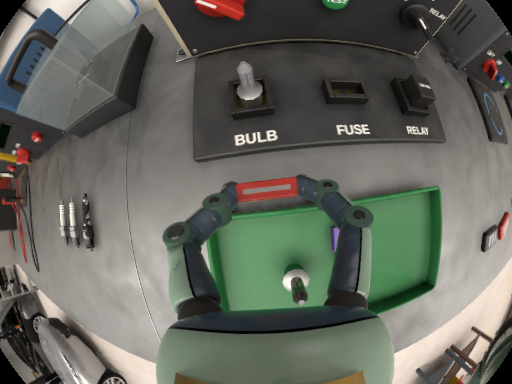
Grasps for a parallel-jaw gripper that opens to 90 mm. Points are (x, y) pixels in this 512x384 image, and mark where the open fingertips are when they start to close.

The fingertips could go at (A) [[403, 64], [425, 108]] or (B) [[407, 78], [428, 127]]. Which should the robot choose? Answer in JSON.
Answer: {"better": "B", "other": "blocked"}

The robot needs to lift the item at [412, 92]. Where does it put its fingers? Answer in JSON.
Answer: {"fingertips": [[404, 75], [424, 124]]}

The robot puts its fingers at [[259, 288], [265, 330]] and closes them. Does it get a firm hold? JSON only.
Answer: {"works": false, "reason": "misses"}

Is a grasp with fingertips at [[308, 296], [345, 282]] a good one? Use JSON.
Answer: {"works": false, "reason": "finger_hits_object"}

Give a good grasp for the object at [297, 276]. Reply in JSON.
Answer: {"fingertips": [[276, 286], [315, 275]]}

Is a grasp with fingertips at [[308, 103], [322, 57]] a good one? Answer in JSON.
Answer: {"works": false, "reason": "slips"}

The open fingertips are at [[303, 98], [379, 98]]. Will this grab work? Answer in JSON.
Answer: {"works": true}

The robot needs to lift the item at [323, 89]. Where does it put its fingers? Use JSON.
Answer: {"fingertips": [[337, 75], [350, 114]]}

